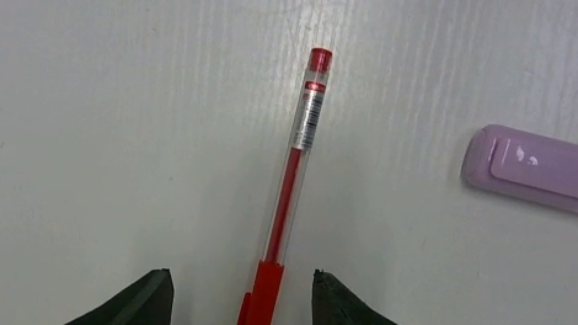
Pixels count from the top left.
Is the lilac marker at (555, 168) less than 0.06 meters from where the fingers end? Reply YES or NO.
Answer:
NO
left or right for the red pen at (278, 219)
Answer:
Right
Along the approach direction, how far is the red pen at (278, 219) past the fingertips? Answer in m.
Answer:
~0.043 meters
